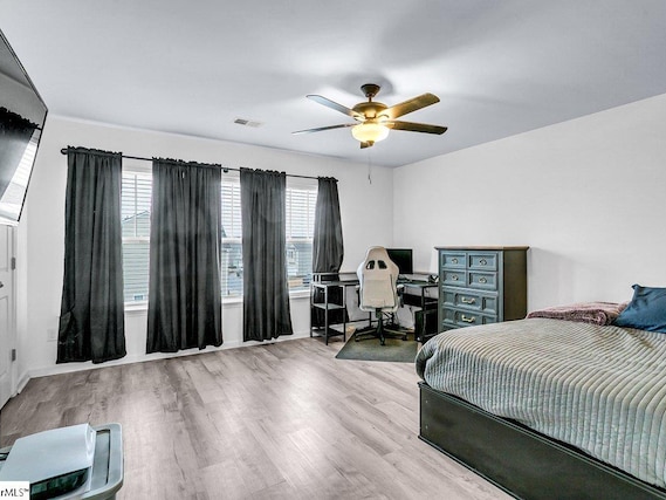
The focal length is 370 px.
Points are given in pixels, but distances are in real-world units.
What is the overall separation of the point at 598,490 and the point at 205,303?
3.83 meters

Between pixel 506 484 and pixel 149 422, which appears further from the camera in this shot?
pixel 149 422

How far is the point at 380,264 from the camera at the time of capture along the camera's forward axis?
4.57 m

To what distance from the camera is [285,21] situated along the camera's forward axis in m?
2.03

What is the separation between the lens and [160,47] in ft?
7.60

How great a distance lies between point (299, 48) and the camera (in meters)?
2.30

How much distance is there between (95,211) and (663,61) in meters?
4.88

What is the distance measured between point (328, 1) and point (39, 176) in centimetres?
337

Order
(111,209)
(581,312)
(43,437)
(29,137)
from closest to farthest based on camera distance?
(43,437), (29,137), (581,312), (111,209)

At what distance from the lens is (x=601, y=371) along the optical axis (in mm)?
1531

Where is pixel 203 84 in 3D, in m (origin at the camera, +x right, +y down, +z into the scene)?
(-0.99, -1.27, 2.85)

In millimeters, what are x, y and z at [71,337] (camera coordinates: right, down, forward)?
(-2554, 861, 3688)

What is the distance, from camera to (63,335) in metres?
3.65

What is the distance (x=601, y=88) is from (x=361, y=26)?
2.07 metres

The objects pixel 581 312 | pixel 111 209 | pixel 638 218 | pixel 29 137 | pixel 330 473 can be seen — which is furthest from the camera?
pixel 111 209

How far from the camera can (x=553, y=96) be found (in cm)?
296

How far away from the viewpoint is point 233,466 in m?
2.10

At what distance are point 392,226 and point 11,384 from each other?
4.83 metres

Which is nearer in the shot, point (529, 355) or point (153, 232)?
point (529, 355)

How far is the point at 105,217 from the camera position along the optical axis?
381 cm

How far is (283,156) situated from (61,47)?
2.76m

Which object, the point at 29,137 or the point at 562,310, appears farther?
the point at 562,310

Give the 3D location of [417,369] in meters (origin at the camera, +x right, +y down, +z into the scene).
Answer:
(0.54, 0.76, 2.31)
